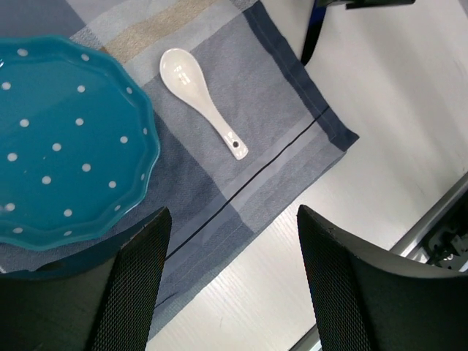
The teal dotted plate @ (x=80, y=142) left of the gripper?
yes
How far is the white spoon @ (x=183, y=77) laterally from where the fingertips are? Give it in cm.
5.4 left
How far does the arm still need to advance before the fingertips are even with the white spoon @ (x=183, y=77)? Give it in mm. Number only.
194
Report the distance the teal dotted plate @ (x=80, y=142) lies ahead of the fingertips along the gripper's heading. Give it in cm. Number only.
12.2
